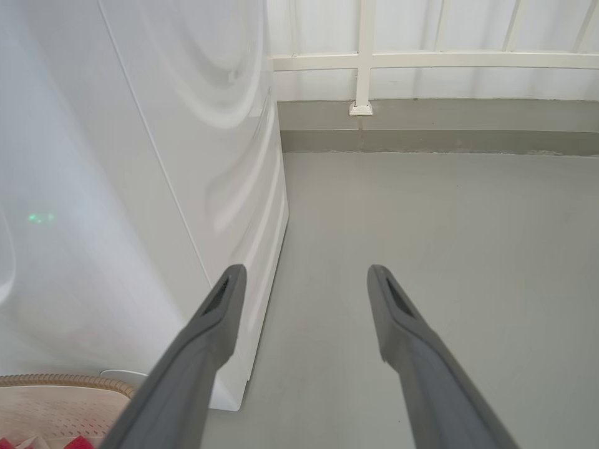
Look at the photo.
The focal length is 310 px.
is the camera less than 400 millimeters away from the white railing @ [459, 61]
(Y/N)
N.
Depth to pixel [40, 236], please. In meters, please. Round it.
0.20
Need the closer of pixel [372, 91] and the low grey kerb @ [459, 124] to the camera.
low grey kerb @ [459, 124]
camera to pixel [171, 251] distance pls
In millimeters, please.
231
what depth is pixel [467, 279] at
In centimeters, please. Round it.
60
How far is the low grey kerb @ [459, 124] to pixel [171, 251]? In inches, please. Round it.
40
